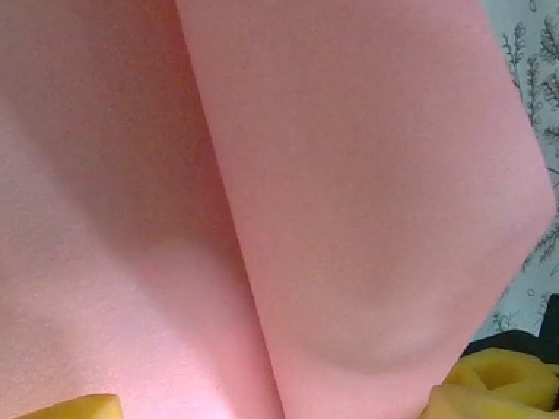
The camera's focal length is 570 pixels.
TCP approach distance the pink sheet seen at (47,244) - 1.2 cm
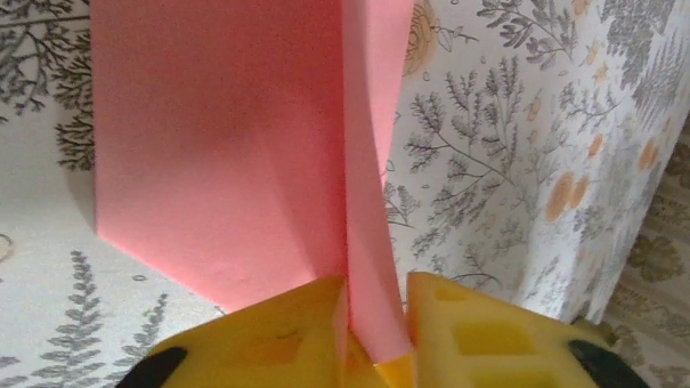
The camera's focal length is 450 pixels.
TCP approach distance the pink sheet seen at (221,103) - 3.0 cm
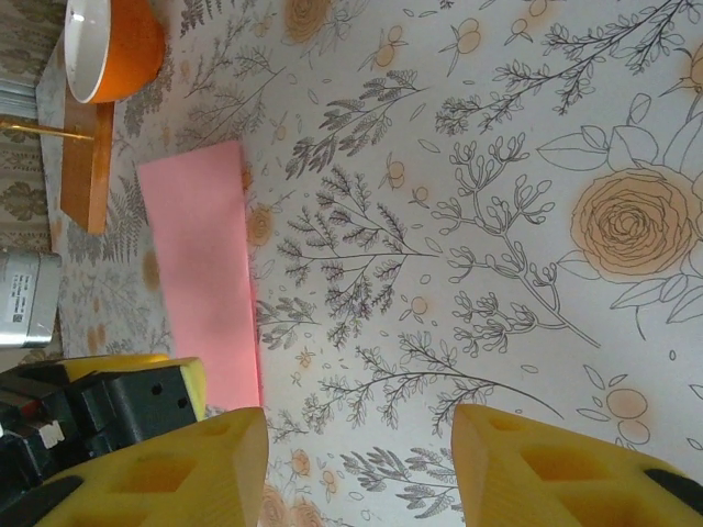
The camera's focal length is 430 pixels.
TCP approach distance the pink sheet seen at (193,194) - 28.0 cm
